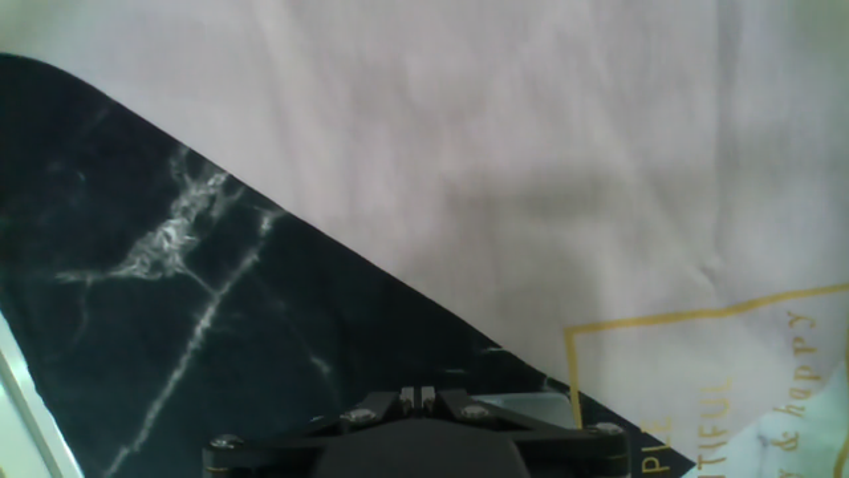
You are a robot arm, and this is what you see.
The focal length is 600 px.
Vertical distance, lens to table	311 mm
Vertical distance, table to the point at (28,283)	0 mm
